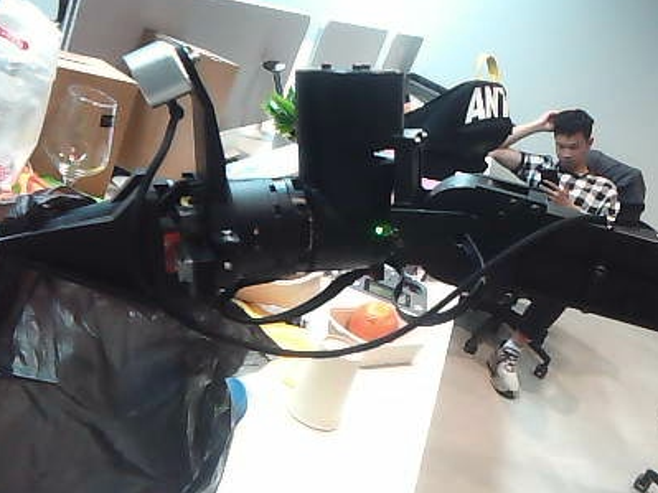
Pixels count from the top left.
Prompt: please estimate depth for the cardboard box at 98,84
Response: approximately 1.049 m

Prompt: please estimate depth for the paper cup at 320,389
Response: approximately 0.889 m

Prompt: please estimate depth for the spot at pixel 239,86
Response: approximately 1.933 m

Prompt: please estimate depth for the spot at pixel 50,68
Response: approximately 0.942 m

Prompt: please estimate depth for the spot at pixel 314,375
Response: approximately 0.894 m

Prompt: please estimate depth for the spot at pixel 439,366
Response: approximately 1.205 m

